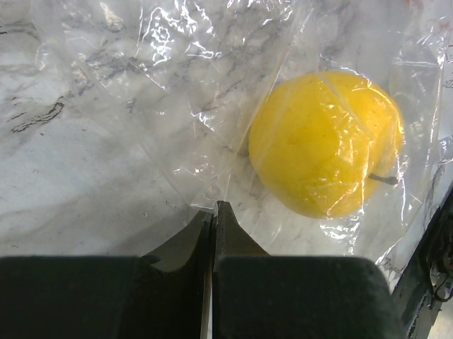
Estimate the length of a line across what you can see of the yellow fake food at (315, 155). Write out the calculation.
True size ≈ 7.5 cm
Endpoints: (284, 204), (365, 78)
Size in the image = sqrt((365 - 284)^2 + (204 - 78)^2) = 150 px
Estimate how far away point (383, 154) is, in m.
0.132
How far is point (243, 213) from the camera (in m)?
0.177
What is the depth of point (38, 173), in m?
0.111
